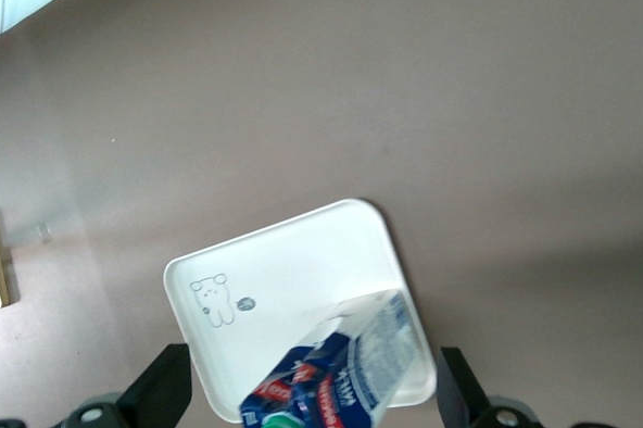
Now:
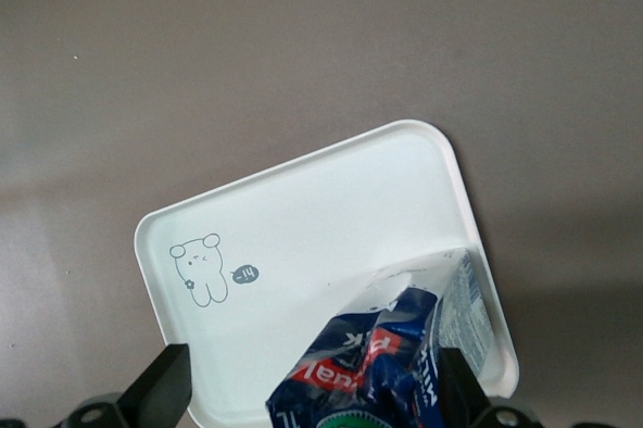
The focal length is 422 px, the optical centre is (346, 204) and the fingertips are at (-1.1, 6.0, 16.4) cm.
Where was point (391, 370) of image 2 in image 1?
[302, 390]
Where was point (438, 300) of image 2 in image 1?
[353, 339]
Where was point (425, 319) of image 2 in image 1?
[335, 356]
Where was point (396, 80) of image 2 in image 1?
[344, 167]
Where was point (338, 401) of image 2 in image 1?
[277, 406]
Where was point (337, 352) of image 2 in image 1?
[286, 374]
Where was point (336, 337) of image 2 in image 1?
[288, 364]
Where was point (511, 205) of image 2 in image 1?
[427, 260]
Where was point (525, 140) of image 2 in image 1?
[434, 214]
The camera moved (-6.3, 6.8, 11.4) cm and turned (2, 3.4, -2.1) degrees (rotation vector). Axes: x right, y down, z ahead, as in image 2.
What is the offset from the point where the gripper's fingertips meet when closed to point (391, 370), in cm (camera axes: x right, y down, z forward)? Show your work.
Same point in image 1: (302, 390)
Lens distortion: small
With the camera's turn undone = (302, 390) rotated by (-2, -3.4, 2.1) degrees = (268, 407)
Shift in x = 268 - 391 = -123 px
Pixels from centre = 268 - 346 = -78 px
Depth = (focal length * move right - pixels from centre * move ahead) / shift = (422 * (-6.3) - (-78) * 11.4) / (-123) = (-2658.6 - (-889.2)) / (-123) = -1769.4 / (-123) = 14.4 cm
Right of the camera = (x - centre x) * depth / focal length = (391 - 346) * 14.4 / 422 = 1.5 cm
Down from the camera = (y - centre y) * depth / focal length = (370 - 204) * 14.4 / 422 = 5.7 cm
From the fingertips = (right, down, depth) - fingertips = (1.5, 5.7, 14.4) - (-1.1, 6.0, 16.4) = (2.6, -0.3, -2.0) cm
If I closed now, would that point be between the fingertips? maybe
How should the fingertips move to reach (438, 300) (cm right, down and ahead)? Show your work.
Same point in image 1: (353, 339)
Lens distortion: small
With the camera's turn undone = (353, 339) rotated by (-2, -3.4, 2.1) degrees = (323, 355)
Shift in x = 323 - 438 = -115 px
Pixels from centre = 323 - 346 = -23 px
Depth = (focal length * move right - pixels from centre * move ahead) / shift = (422 * (-6.3) - (-23) * 11.4) / (-115) = (-2658.6 - (-262.2)) / (-115) = -2396.4 / (-115) = 20.8 cm
Right of the camera = (x - centre x) * depth / focal length = (438 - 346) * 20.8 / 422 = 4.5 cm
Down from the camera = (y - centre y) * depth / focal length = (300 - 204) * 20.8 / 422 = 4.7 cm
From the fingertips = (right, down, depth) - fingertips = (4.5, 4.7, 20.8) - (-1.1, 6.0, 16.4) = (5.6, -1.3, 4.4) cm
If I closed now, would that point be between the fingertips? no
